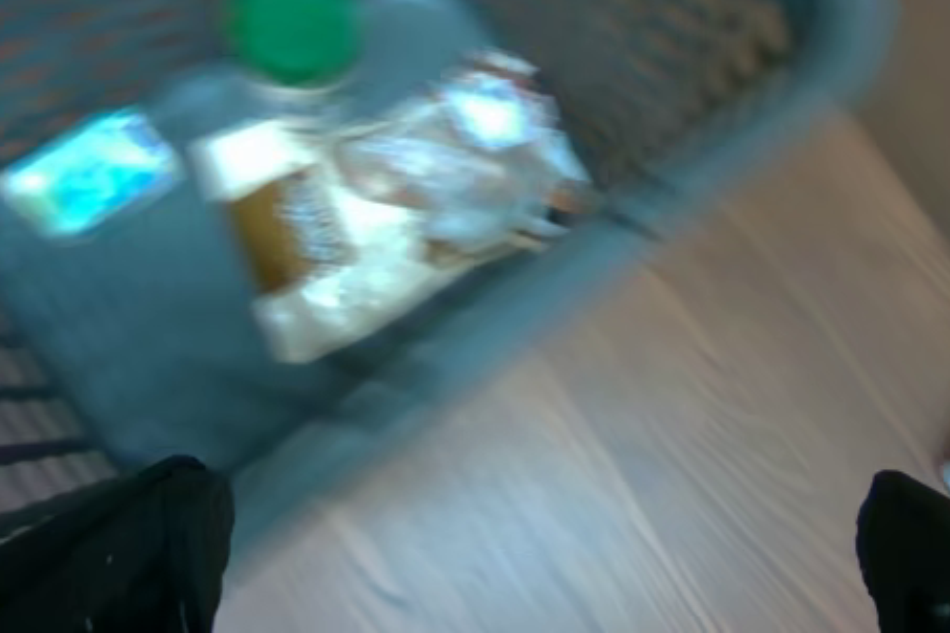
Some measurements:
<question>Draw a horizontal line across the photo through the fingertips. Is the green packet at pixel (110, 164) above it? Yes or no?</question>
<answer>Yes</answer>
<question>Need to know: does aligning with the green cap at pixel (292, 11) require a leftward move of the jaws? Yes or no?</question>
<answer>Yes</answer>
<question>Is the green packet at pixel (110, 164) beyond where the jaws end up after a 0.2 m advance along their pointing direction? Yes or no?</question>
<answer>Yes</answer>
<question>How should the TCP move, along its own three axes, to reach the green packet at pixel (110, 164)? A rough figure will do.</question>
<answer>Left: 26 cm; down: 5 cm; forward: 31 cm</answer>
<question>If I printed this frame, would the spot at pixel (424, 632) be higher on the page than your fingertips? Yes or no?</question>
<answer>No</answer>
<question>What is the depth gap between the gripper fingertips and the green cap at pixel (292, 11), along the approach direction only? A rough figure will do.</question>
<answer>34 cm</answer>
